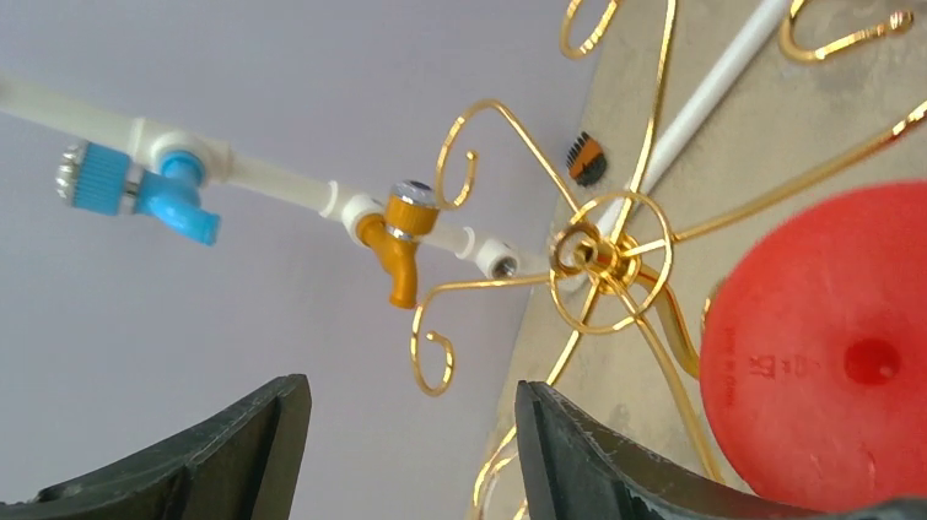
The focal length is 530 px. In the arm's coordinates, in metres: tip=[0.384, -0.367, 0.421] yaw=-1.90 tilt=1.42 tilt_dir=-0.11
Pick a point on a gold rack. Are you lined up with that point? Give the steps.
Gold rack: pixel (592, 254)
Spot straight below the gripper: (906, 486)
Error right in the image ≈ 0.016 m, ignoring height (the point only appears left of the landing spot because of the viewpoint)
Error up in the image ≈ 0.059 m
Image right, in the arm's axes = (cos(yaw), sin(yaw)) = (cos(-1.90), sin(-1.90)) = (-0.323, -0.946)
Image up, in the arm's axes = (-sin(yaw), cos(yaw)) = (0.946, -0.323)
Move = error right × image right + error up × image up = 0.016 × (-0.323, -0.946) + 0.059 × (0.946, -0.323) = (0.051, -0.034) m
Target = tip + move = (0.384, -0.367) + (0.051, -0.034) = (0.435, -0.401) m
Distance to move = √(0.051² + (-0.034)²) = 0.061 m
Lined up (within 0.02 m)? 0.061 ≥ 0.02, so no
